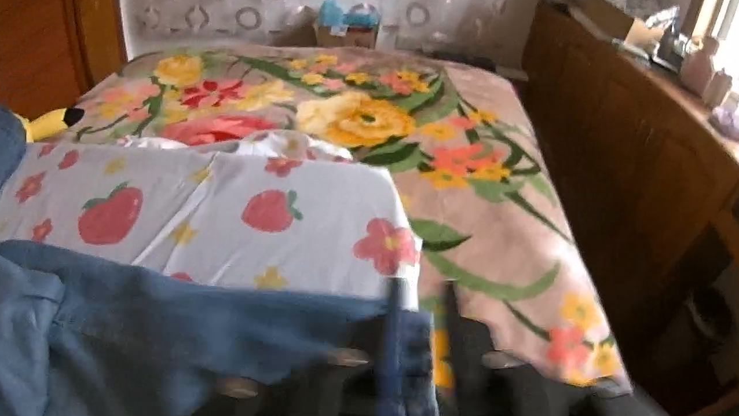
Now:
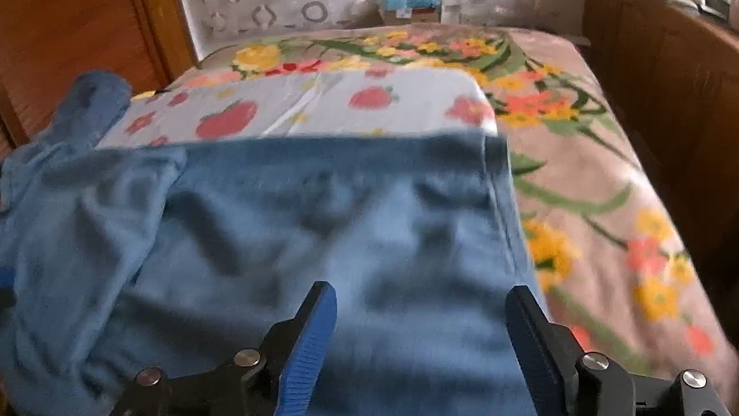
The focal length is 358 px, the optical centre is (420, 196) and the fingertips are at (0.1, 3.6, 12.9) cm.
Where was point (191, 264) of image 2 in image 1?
out of view
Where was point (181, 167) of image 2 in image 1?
[58, 302]
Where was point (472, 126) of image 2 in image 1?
[386, 275]
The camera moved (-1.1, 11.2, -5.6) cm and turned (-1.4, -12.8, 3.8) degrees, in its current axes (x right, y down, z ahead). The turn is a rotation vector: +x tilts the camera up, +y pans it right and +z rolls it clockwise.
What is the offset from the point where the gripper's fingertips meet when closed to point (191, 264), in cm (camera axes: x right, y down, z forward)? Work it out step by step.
In image 1: out of view, so can't triangulate
Depth ≈ 20.0 cm
Right of the camera ≈ -15.2 cm
Down from the camera ≈ 4.5 cm
From the fingertips = (right, down, depth) − fingertips = (-15.2, 4.5, 20.0) − (0.1, 3.6, 12.9) = (-15.3, 0.9, 7.1) cm
Between the fingers? no
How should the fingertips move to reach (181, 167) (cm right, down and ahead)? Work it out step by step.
In image 1: (58, 302)
Lens distortion: too large to triangulate
Depth ≈ 25.7 cm
Right of the camera ≈ -20.5 cm
Down from the camera ≈ -2.5 cm
From the fingertips = (right, down, depth) − fingertips = (-20.5, -2.5, 25.7) − (0.1, 3.6, 12.9) = (-20.6, -6.1, 12.8) cm
Between the fingers? no
